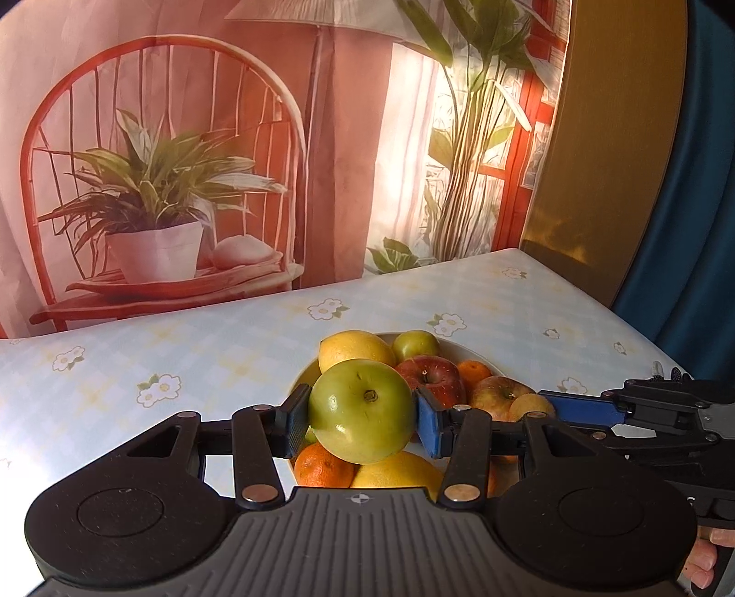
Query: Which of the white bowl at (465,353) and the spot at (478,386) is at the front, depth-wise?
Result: The nearer one is the spot at (478,386).
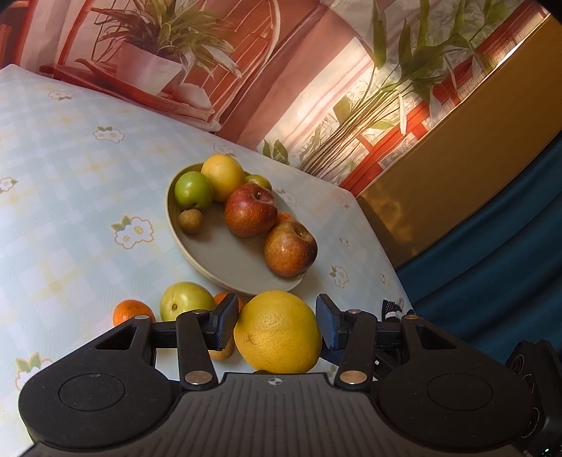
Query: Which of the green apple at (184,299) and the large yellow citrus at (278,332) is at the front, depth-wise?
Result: The nearer one is the large yellow citrus.
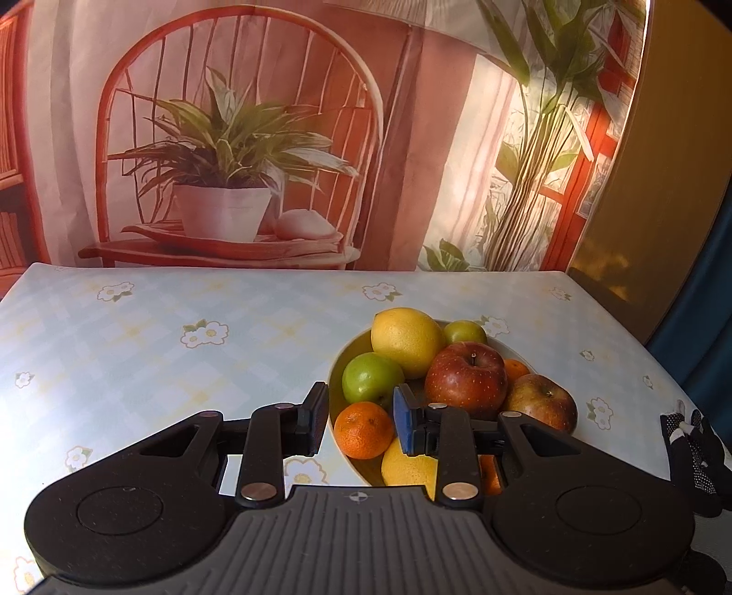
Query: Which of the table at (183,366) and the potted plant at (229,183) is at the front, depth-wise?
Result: The nearer one is the table.
